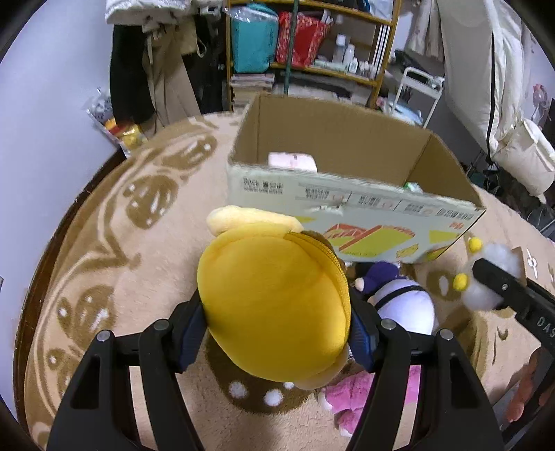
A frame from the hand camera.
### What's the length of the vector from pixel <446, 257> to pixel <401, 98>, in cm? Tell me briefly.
The distance from pixel <446, 257> to pixel <401, 98> is 94.5 centimetres.

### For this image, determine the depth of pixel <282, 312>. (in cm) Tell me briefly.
Measured from the camera, pixel <282, 312> is 8.3 centimetres away.

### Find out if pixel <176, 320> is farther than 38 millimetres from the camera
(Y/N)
Y.

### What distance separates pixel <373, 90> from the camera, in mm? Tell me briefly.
The distance between the lens and pixel <373, 90> is 772 millimetres.

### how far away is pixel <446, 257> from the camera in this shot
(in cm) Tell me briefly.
Pixel <446, 257> sits 23.5 centimetres from the camera.

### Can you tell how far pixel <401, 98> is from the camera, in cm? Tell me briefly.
Measured from the camera, pixel <401, 98> is 78.0 centimetres away.

